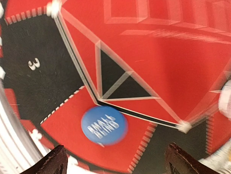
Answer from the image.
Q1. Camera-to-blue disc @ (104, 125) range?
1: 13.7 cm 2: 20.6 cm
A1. 1

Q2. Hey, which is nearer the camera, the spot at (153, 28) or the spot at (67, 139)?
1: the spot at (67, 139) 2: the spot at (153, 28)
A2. 2

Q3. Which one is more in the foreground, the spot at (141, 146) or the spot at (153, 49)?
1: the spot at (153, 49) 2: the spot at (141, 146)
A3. 1

